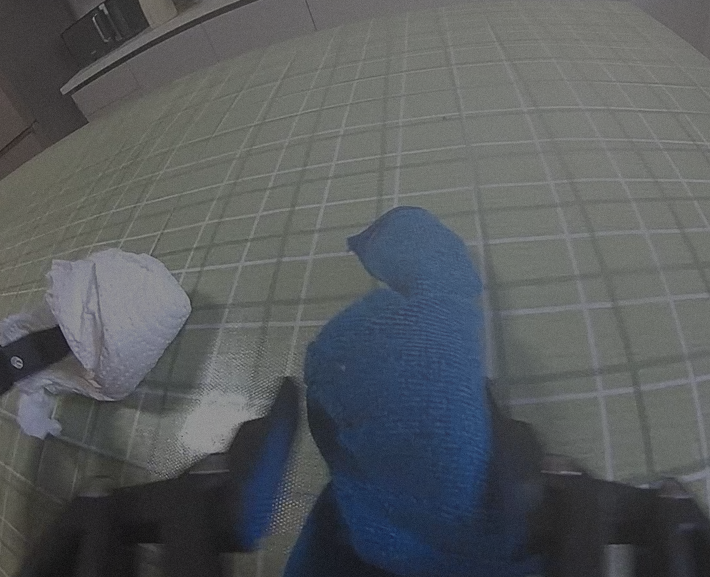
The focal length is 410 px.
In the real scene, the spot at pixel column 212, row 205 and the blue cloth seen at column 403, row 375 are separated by 7.0 inches, point to point.
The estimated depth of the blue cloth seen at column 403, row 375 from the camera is 3.3 inches.
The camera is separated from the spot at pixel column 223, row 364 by 6.1 inches.
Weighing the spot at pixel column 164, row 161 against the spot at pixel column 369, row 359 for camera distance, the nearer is the spot at pixel column 369, row 359.
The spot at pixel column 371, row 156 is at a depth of 8.0 inches.
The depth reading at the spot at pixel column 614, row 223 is 5.5 inches.
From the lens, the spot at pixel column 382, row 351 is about 3.5 inches away.
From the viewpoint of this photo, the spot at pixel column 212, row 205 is 8.7 inches away.
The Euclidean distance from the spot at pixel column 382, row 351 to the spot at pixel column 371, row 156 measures 5.6 inches.
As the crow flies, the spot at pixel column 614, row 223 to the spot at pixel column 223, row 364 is 6.7 inches.
